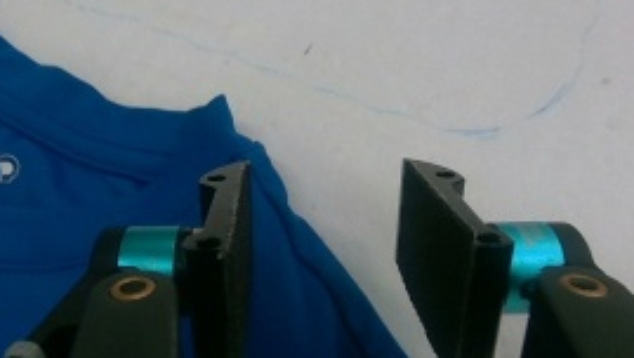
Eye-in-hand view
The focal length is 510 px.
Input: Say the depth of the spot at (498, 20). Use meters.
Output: 0.169 m
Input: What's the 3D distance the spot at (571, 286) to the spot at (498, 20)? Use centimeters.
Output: 11.9 cm
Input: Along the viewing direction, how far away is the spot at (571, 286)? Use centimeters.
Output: 7.1 cm
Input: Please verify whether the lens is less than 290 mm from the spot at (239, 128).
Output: yes
